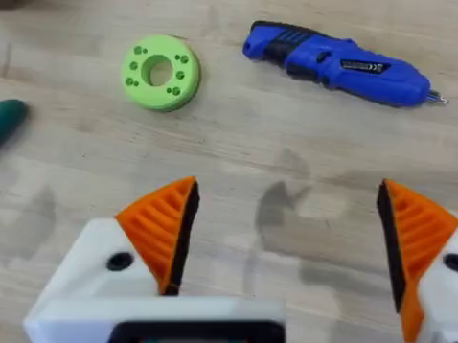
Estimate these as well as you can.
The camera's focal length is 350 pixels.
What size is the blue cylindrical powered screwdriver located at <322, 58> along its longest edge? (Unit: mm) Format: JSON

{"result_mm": 218}

